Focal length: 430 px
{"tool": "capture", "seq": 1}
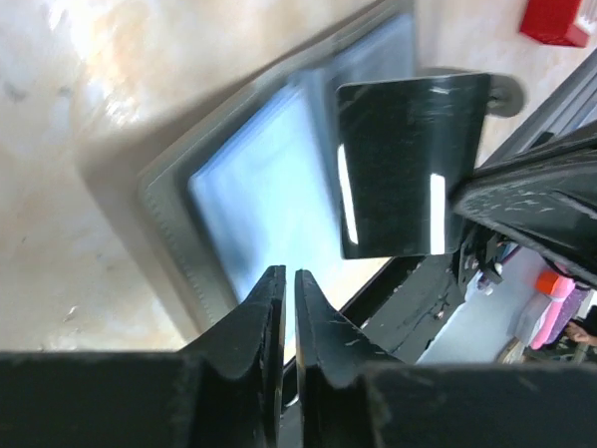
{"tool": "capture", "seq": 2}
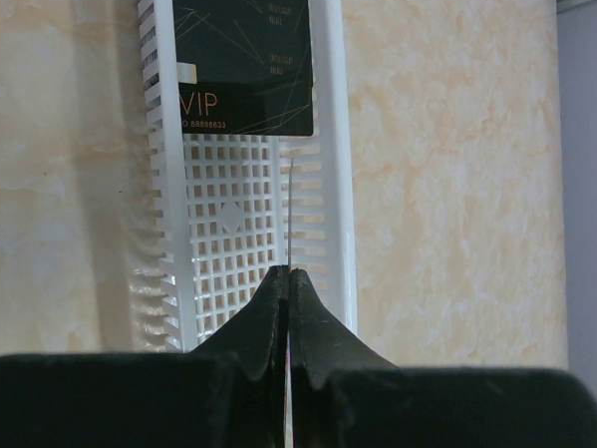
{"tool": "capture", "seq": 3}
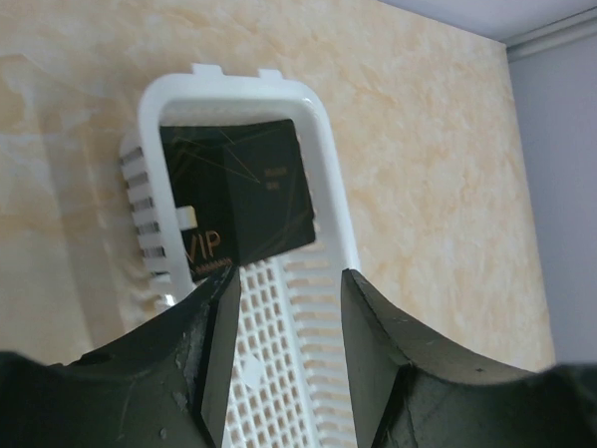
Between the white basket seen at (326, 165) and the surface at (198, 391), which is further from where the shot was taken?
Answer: The white basket seen at (326, 165)
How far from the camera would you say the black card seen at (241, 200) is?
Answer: 193 millimetres
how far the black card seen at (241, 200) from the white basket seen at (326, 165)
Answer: 50 millimetres
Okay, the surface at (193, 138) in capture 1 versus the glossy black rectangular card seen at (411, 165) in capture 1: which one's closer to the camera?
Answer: The surface at (193, 138) in capture 1
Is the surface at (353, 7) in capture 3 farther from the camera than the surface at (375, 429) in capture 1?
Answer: Yes
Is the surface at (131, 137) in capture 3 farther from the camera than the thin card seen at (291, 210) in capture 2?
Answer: No
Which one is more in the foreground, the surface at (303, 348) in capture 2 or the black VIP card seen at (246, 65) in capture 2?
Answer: The surface at (303, 348) in capture 2
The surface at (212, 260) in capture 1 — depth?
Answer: 158 millimetres
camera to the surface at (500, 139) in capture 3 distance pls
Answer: 547 millimetres
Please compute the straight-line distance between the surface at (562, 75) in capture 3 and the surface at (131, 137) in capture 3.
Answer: 643 millimetres
